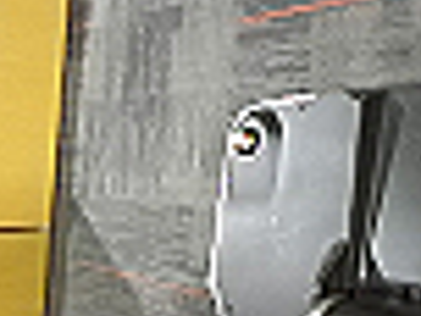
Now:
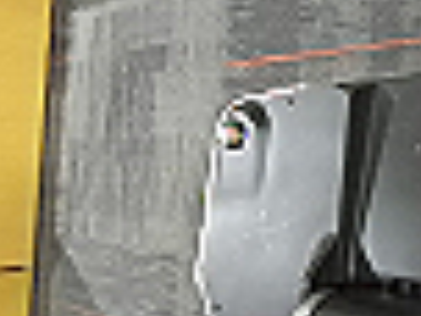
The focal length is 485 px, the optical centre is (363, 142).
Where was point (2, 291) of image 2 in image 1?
[20, 248]
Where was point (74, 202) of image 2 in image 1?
[91, 163]
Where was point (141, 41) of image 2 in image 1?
[157, 3]
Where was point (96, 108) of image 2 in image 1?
[114, 70]
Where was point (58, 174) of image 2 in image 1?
[75, 137]
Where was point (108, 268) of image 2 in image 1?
[124, 224]
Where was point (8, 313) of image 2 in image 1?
[26, 271]
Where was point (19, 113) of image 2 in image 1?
[39, 77]
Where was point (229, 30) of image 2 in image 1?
out of view
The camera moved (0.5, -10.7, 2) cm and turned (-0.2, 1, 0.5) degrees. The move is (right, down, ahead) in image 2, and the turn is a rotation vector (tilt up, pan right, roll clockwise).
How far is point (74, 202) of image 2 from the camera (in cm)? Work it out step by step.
Match in image 1: (91, 163)
Lens distortion: small
Without the rotation = (91, 163) rotated by (0.2, -1, -0.5) degrees = (80, 164)
Shift in y = 164 - 202 = -38 px
Pixels from centre = 164 - 142 = 22 px
Depth = (focal length × move down - pixels from centre × move ahead) / shift = (485 × (-10.7) - 22 × 2) / (-38) = (-5189.5 - 44) / (-38) = -5233.5 / (-38) = 137.7 cm
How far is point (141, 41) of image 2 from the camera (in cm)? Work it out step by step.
Match in image 1: (157, 3)
Lens distortion: small
Without the rotation = (157, 3) rotated by (0.2, -1, -0.5) degrees = (145, 2)
Shift in y = 2 - 41 = -39 px
Pixels from centre = 2 - 142 = -140 px
Depth = (focal length × move down - pixels from centre × move ahead) / shift = (485 × (-10.7) - (-140) × 2) / (-39) = (-5189.5 - (-280)) / (-39) = -4909.5 / (-39) = 125.9 cm
